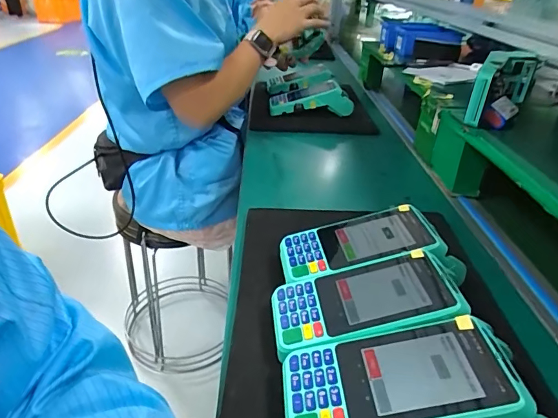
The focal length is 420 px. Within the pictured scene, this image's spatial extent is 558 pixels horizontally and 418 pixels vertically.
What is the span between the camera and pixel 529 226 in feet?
1.730

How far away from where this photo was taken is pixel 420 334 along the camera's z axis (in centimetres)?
30.4

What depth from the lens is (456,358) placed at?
283mm

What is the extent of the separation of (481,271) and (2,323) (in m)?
0.431

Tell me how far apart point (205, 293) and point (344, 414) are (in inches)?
53.50

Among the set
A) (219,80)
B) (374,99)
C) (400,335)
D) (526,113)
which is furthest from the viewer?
(374,99)

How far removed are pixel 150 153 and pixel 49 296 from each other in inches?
25.06

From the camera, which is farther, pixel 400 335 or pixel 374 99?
pixel 374 99

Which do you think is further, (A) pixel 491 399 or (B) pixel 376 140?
(B) pixel 376 140

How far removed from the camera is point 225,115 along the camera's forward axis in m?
0.939

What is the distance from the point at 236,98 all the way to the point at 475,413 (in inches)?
29.67

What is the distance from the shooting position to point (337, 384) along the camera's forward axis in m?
0.286

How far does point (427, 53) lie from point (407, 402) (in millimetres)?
816

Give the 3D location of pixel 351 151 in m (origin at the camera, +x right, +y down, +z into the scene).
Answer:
(0.132, -0.104, 0.768)

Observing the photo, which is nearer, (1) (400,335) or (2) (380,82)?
(1) (400,335)

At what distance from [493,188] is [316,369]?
0.401 meters

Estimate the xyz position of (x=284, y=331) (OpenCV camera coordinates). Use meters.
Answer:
(0.004, 0.098, 0.337)

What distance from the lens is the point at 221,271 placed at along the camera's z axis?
58.73 inches

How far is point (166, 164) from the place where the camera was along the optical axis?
0.858m

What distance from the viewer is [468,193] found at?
616mm

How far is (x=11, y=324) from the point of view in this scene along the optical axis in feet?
0.729

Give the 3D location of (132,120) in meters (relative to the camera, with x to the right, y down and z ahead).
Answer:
(-0.280, -0.168, 0.804)

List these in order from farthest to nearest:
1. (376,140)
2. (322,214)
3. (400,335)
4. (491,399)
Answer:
1. (376,140)
2. (322,214)
3. (400,335)
4. (491,399)
